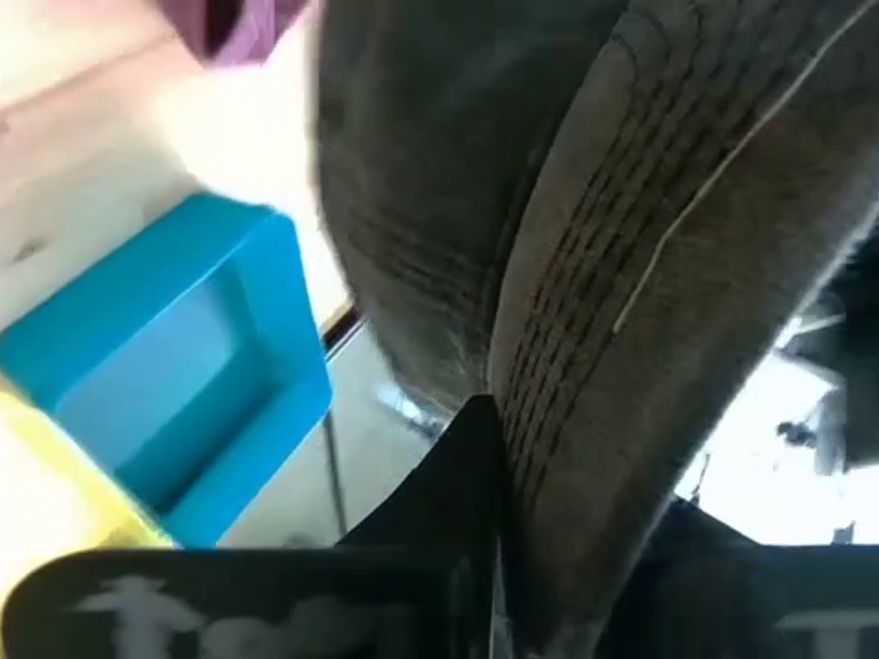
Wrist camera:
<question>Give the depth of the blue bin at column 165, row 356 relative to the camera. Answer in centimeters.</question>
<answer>About 44.5 centimeters.</answer>
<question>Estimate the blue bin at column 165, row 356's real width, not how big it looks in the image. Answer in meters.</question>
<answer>About 0.211 meters.</answer>
